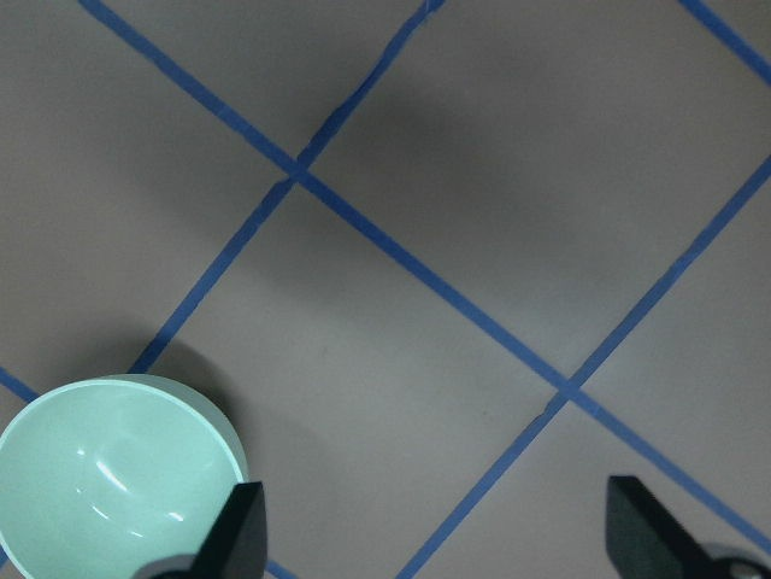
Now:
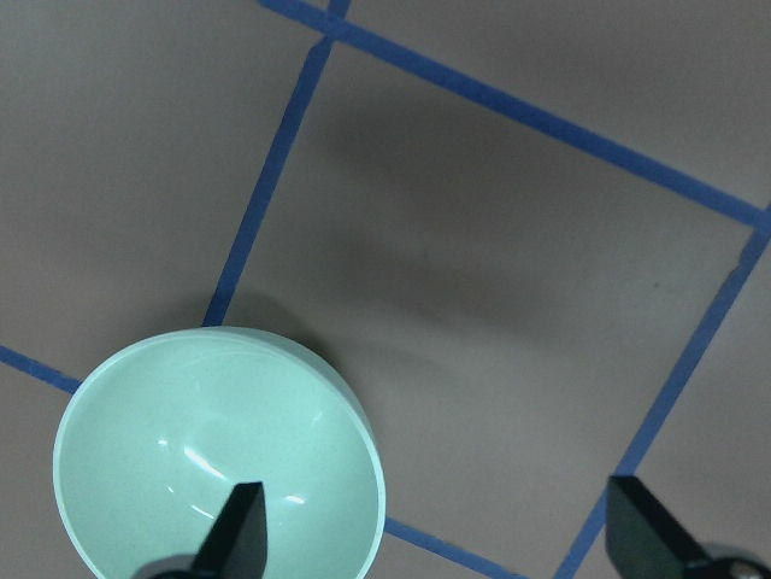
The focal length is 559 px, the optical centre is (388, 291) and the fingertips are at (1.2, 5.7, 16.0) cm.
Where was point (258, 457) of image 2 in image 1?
[154, 476]
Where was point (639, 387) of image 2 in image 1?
[454, 484]
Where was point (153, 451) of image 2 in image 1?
[72, 458]
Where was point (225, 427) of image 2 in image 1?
[134, 449]
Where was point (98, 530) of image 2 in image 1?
[13, 511]
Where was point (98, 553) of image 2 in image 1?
[8, 528]
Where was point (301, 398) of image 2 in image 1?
[198, 440]
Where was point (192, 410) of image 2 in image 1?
[109, 430]
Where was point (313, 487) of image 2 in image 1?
[193, 509]
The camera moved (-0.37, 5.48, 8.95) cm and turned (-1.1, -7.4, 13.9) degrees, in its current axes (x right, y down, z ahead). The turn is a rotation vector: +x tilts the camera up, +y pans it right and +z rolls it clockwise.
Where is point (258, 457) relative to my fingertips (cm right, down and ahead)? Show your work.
Same point in image 1: (154, 476)
Lens distortion: small
Corrected for the turn = (154, 476) rotated by (1.1, 7.4, -13.9) degrees = (282, 497)
Disparity in y = 497 - 457 = 40 px
Pixels from centre = 497 - 291 = 206 px
Depth = (focal length · move down - pixels from centre · move ahead) / disparity = (559 · 5.48 - 206 · 8.95) / 40 = (3063.32 - 1843.7) / 40 = 1219.62 / 40 = 30.5 cm
Right of the camera = (x - centre x) · depth / focal length = (258 - 388) · 30.5 / 559 = -7.1 cm
Down from the camera = (y - centre y) · depth / focal length = (457 - 291) · 30.5 / 559 = 9.1 cm
From the fingertips = (right, down, depth) - fingertips = (-7.1, 9.1, 30.5) - (1.2, 5.7, 16.0) = (-8.3, 3.4, 14.5) cm
Would closing now pinch that exact spot? no
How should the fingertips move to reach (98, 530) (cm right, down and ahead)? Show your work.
Same point in image 1: (13, 511)
Lens distortion: small
Corrected for the turn = (13, 511) rotated by (1.1, 7.4, -13.9) degrees = (168, 554)
Disparity in x = 168 - 98 = 70 px
Pixels from centre = 168 - 388 = -220 px
Depth = (focal length · move right - pixels from centre · move ahead) / disparity = (559 · (-0.37) - (-220) · 8.95) / 70 = (-206.83 - (-1969)) / 70 = 1762.17 / 70 = 25.2 cm
Right of the camera = (x - centre x) · depth / focal length = (98 - 388) · 25.2 / 559 = -13.1 cm
Down from the camera = (y - centre y) · depth / focal length = (530 - 291) · 25.2 / 559 = 10.8 cm
From the fingertips = (right, down, depth) - fingertips = (-13.1, 10.8, 25.2) - (1.2, 5.7, 16.0) = (-14.3, 5.1, 9.2) cm
Would closing now pinch that exact spot? no
